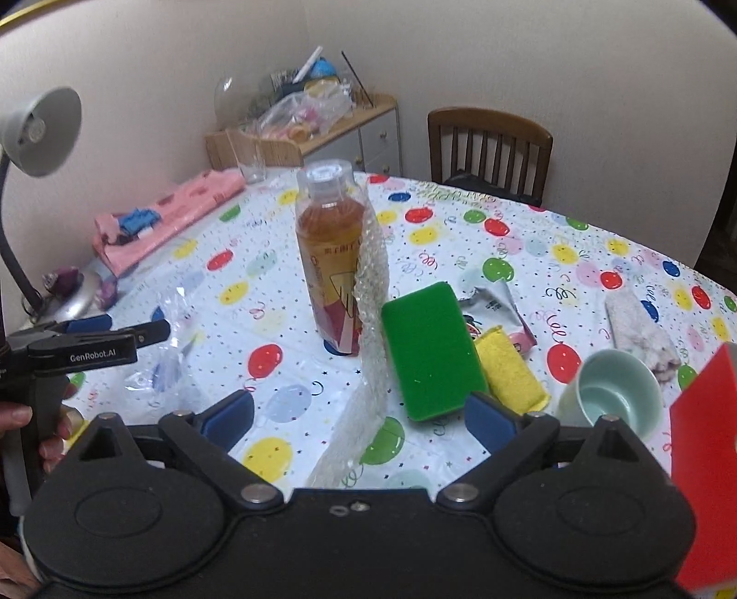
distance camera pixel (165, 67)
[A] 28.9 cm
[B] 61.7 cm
B
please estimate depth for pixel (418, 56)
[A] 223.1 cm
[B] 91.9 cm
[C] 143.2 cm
B
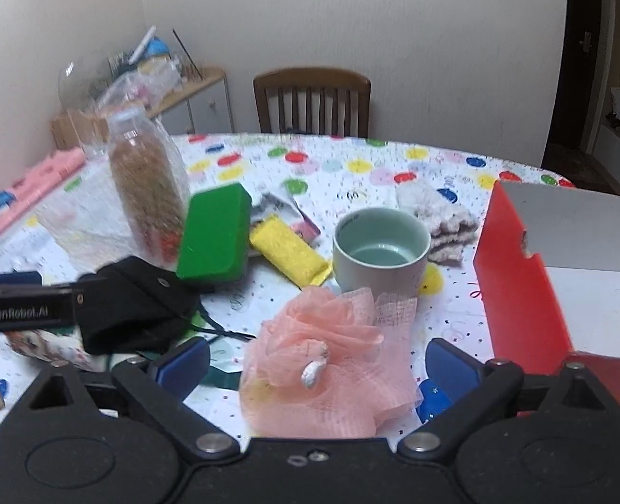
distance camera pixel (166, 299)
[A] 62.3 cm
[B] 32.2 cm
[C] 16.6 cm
B
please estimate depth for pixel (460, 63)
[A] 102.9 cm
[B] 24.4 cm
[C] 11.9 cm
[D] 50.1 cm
A
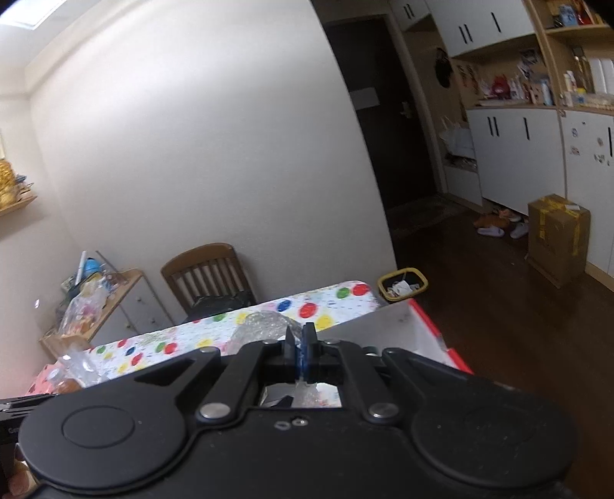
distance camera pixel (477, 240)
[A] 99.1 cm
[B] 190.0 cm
B
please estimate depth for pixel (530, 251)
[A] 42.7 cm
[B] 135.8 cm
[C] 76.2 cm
B
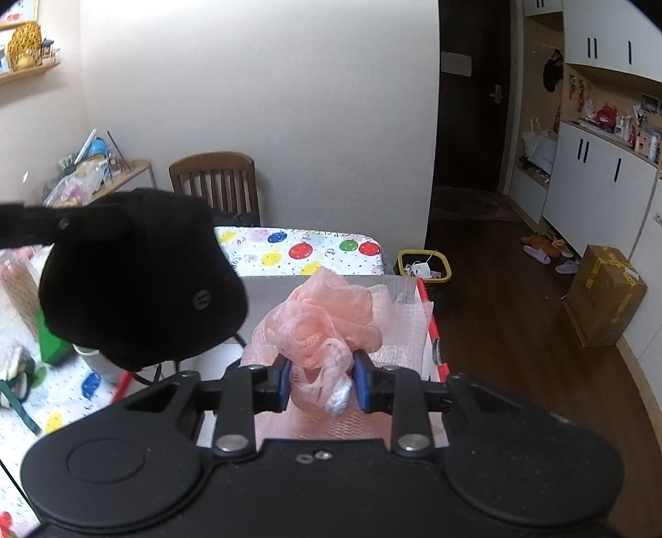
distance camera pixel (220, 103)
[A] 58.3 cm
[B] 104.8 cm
B
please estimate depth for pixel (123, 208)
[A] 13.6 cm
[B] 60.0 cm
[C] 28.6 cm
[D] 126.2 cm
A
